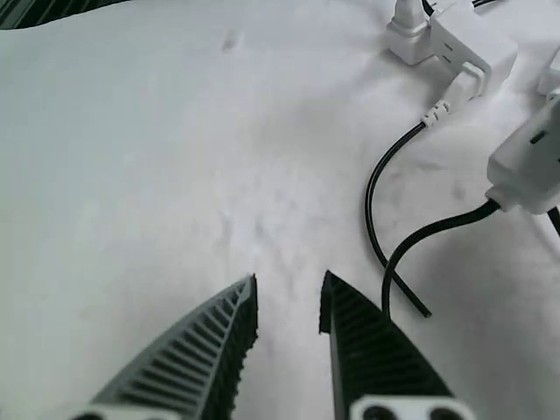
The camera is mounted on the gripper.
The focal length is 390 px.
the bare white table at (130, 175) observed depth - 28.5 centimeters
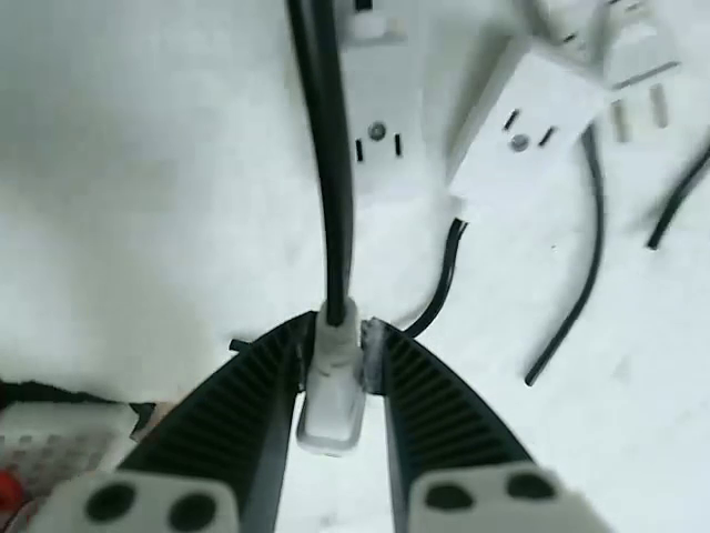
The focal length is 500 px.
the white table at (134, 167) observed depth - 17.4 centimeters
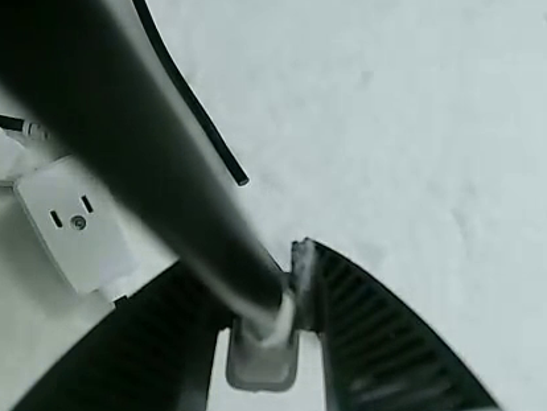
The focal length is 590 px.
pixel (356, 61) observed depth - 28.3 centimeters
